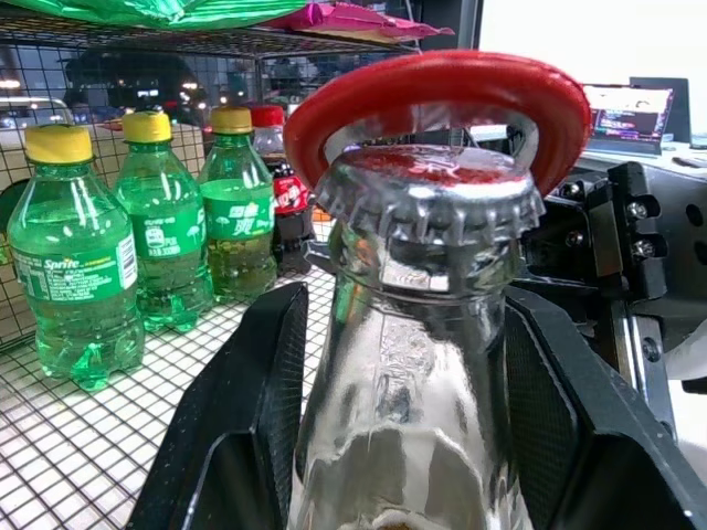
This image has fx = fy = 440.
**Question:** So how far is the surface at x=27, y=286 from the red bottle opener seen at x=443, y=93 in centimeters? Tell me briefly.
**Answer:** About 28.5 cm apart.

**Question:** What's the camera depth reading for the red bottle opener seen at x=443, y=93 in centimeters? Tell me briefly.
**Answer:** The red bottle opener seen at x=443, y=93 sits about 5.8 cm away.

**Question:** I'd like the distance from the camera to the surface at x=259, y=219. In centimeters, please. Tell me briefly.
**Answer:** It's about 36.5 cm away.

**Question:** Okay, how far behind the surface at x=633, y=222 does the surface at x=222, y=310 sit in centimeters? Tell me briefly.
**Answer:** by 26.5 cm

